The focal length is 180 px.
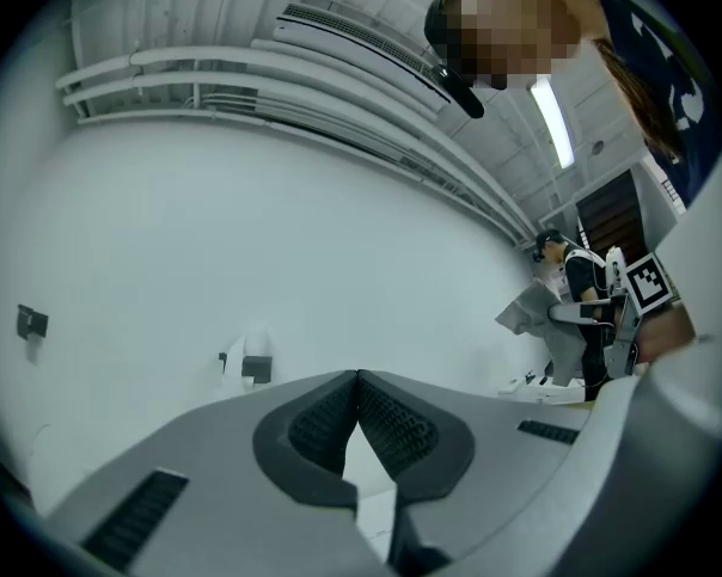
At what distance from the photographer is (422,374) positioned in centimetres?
91.1

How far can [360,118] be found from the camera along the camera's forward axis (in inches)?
39.49

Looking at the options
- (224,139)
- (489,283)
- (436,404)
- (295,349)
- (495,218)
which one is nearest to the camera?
(436,404)

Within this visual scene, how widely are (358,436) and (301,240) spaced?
958mm

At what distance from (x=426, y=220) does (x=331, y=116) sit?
3.730 ft

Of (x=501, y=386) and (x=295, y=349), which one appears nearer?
(x=295, y=349)

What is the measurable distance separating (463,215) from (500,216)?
2.957 ft

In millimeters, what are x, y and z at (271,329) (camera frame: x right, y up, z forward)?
(-359, -167, 679)

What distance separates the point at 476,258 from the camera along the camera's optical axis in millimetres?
1652

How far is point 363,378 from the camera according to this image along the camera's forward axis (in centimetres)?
9.9

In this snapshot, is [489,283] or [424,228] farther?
[489,283]

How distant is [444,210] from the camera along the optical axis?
1.694 metres

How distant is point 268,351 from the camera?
63.5 cm

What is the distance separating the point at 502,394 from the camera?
3.373 ft

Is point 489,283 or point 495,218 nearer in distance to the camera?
point 489,283

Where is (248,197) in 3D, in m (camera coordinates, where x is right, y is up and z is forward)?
(-0.601, 0.483, 0.803)

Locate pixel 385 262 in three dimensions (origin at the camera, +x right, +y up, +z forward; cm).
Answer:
(14.7, 15.7, 106.4)

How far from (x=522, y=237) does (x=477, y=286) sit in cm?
234.6

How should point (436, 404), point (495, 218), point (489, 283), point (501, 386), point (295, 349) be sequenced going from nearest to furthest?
point (436, 404) < point (295, 349) < point (501, 386) < point (489, 283) < point (495, 218)

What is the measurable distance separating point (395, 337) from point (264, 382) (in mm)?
635

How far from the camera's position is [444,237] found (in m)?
1.491

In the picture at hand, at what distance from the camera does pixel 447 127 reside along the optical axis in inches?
52.93

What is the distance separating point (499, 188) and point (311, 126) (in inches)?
80.48
